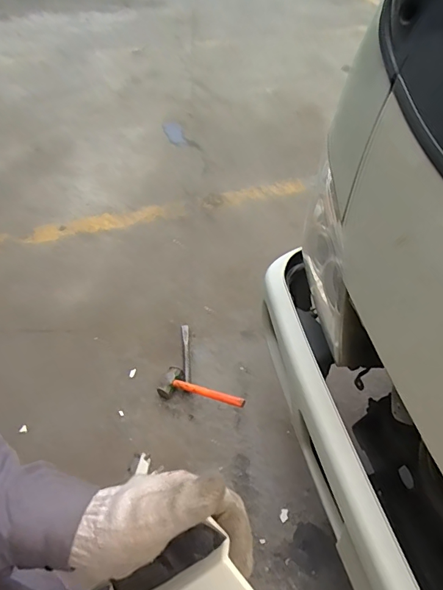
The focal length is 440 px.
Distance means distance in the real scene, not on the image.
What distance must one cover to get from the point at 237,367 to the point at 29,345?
0.78 metres

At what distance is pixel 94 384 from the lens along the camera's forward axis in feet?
5.13

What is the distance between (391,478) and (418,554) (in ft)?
0.47

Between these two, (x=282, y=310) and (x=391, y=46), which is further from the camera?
(x=282, y=310)

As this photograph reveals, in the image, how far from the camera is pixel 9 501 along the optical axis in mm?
307

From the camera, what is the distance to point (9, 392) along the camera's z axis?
152.2 centimetres

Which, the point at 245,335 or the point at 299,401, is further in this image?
the point at 245,335

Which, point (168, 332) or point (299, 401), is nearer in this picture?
point (299, 401)

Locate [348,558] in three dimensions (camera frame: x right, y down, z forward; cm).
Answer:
(23.4, 48.7, 80.5)

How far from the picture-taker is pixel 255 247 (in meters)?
2.03

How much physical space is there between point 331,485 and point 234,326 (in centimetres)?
96.5

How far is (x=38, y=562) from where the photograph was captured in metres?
0.33

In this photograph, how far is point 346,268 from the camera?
776 mm

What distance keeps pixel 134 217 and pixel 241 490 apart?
1.34 metres

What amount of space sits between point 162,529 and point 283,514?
1.18m

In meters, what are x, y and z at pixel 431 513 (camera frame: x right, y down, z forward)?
(0.425, 0.443, 0.883)

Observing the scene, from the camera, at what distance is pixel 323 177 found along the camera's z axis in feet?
2.94

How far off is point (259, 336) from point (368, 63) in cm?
117.9

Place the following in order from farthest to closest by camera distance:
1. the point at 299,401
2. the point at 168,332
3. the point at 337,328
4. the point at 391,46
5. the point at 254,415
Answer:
the point at 168,332 → the point at 254,415 → the point at 299,401 → the point at 337,328 → the point at 391,46

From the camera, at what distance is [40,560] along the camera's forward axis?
0.33 metres

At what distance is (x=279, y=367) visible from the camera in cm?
104.5

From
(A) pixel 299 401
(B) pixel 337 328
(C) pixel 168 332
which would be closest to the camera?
(B) pixel 337 328

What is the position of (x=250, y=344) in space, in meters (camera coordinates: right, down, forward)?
(0.115, 0.198, 1.731)
